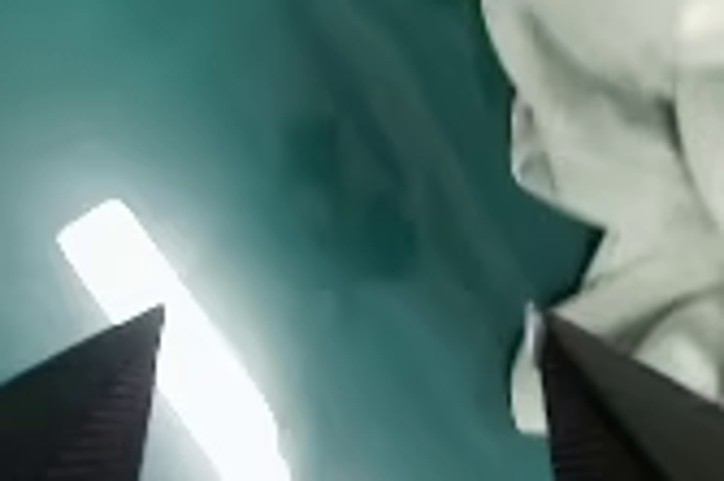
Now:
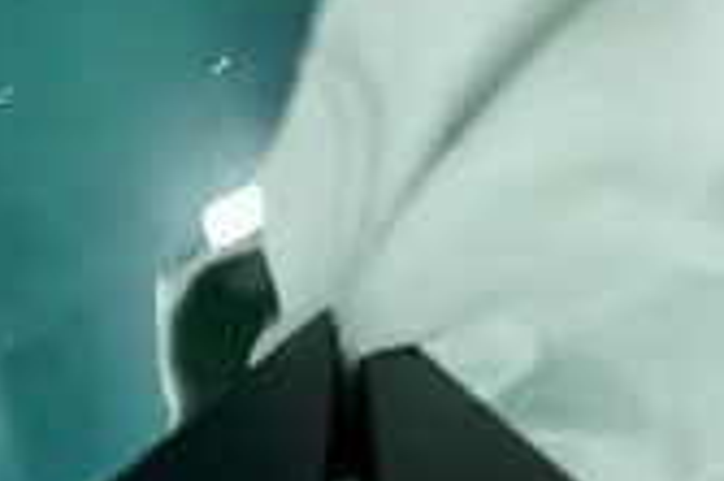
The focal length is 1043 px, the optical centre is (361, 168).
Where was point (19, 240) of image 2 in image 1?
out of view
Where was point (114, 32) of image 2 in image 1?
out of view
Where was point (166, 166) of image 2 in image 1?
out of view
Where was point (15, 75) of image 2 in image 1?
out of view
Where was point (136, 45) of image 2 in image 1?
out of view
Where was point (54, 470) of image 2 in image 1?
out of view
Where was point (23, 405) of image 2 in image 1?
out of view
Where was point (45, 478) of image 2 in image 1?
out of view
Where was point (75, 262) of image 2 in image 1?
out of view
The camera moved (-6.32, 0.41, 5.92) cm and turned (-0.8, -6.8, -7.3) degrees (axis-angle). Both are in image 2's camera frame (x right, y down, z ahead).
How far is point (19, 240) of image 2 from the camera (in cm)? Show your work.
Match in image 1: out of view, so can't triangulate
Depth ≈ 34.9 cm
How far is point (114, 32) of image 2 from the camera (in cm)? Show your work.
Match in image 1: out of view, so can't triangulate
Depth ≈ 34.8 cm
